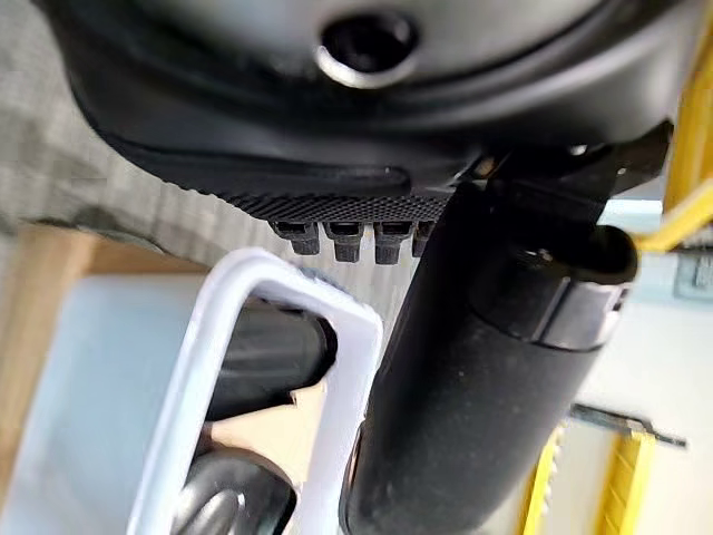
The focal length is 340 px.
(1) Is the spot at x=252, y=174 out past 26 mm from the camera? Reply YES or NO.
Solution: YES.
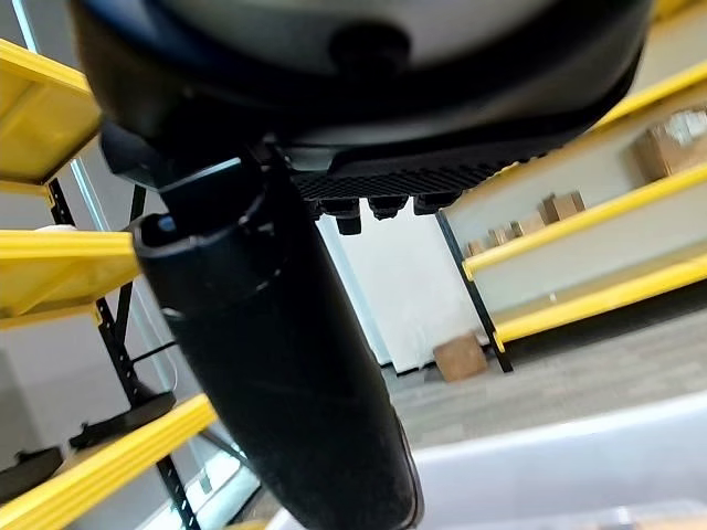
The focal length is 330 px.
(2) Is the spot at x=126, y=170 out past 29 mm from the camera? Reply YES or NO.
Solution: YES.
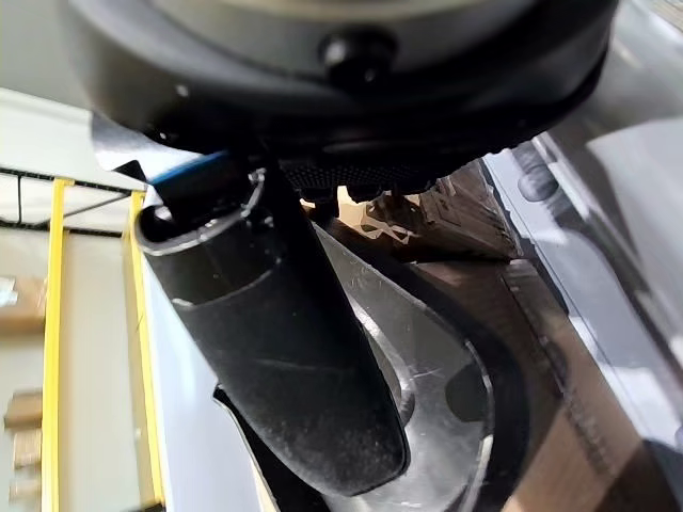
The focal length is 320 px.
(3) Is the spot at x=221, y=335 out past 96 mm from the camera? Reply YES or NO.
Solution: NO.
